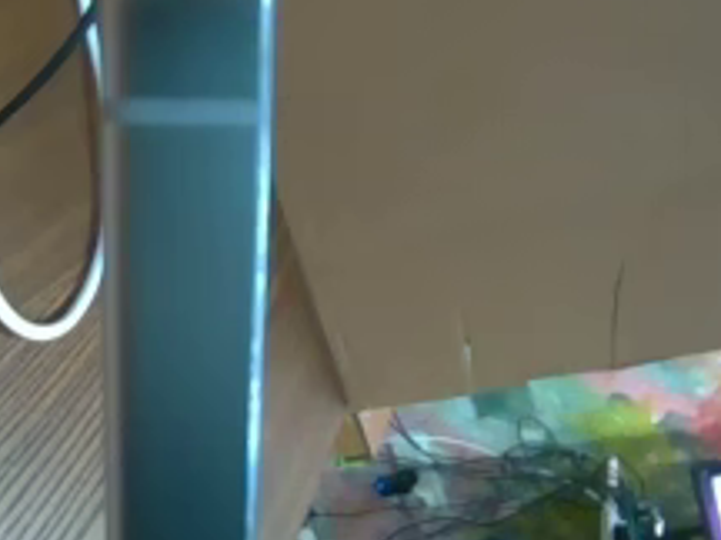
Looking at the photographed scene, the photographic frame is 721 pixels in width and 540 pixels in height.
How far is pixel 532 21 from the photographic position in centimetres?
77.0

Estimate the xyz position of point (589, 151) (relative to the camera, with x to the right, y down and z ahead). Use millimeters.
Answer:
(159, -84, 807)

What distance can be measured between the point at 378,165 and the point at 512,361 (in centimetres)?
19.6

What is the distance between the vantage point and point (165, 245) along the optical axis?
0.057 meters

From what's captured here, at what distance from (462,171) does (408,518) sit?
183.0 centimetres

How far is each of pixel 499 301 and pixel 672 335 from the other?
0.129m

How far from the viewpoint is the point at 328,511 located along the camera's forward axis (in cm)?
255.0

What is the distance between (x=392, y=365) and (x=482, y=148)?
0.205m

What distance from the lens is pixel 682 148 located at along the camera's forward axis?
0.795 m

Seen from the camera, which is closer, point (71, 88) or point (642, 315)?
point (71, 88)

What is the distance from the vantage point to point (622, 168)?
808 millimetres

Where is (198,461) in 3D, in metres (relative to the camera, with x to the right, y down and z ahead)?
(-0.009, 0.011, 0.060)

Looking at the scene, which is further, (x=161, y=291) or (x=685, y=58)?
(x=685, y=58)

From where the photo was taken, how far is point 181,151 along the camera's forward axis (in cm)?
5.6

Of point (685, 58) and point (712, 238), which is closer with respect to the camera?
point (685, 58)

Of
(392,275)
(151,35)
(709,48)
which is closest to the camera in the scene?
(151,35)

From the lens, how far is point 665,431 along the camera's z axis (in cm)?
246.0

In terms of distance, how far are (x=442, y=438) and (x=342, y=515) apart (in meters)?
0.293

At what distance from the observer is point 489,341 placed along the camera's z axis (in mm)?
891

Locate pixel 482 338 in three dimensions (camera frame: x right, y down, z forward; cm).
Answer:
(9.3, 5.5, 89.1)

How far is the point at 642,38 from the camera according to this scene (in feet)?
2.511

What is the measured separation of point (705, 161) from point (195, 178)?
0.782m

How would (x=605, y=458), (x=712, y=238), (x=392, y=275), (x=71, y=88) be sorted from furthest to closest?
1. (x=605, y=458)
2. (x=392, y=275)
3. (x=712, y=238)
4. (x=71, y=88)
